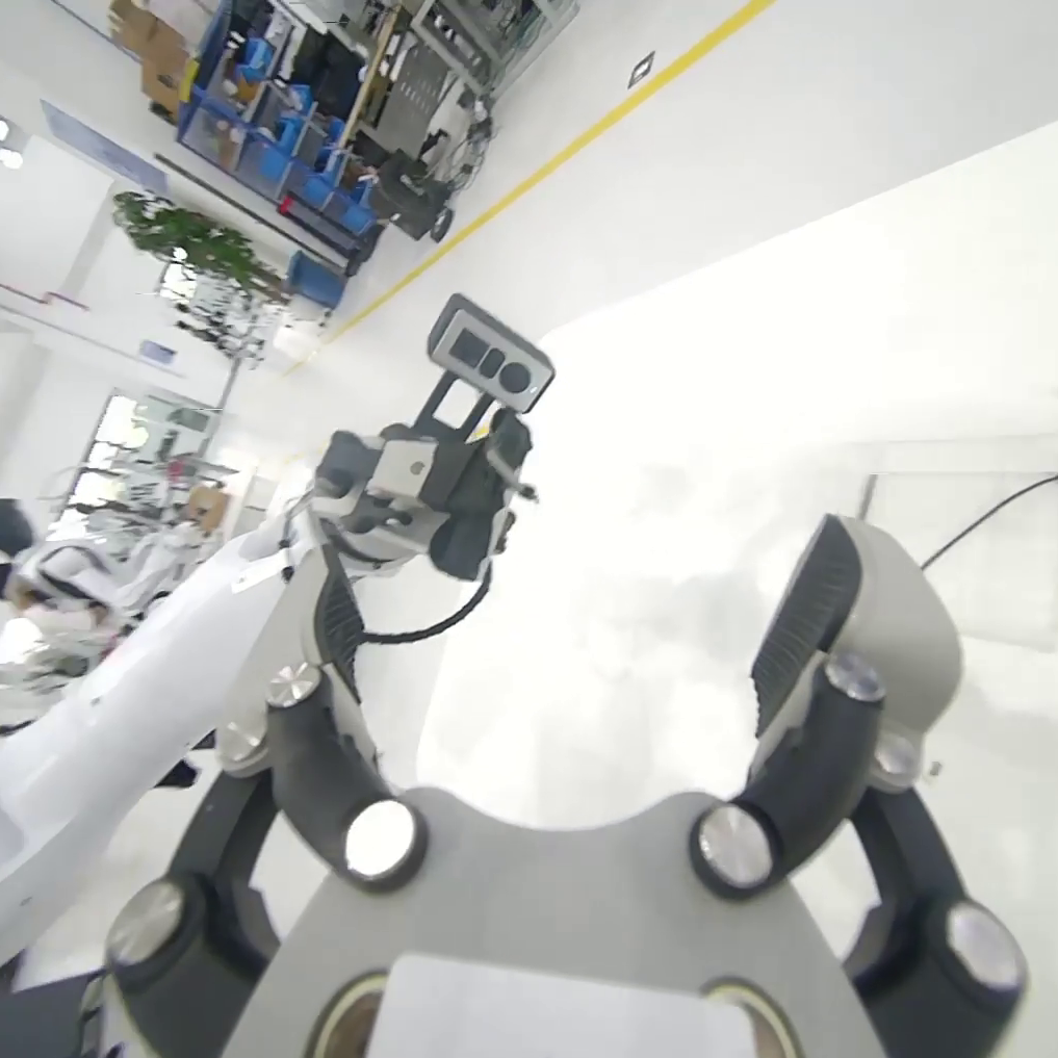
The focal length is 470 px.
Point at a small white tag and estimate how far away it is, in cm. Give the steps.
Position in the image: (455, 1031)
Edge pixels: (375, 1026), (751, 1026)
Size in the image = 751 − 375 = 376 px
Physical size ≈ 3.7 cm
Depth = focal length × physical size ÷ size in the image = 470 × 3.7 ÷ 376 = 4.6 cm
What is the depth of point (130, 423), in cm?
514.2
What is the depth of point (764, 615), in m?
0.317
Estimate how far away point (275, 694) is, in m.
0.078
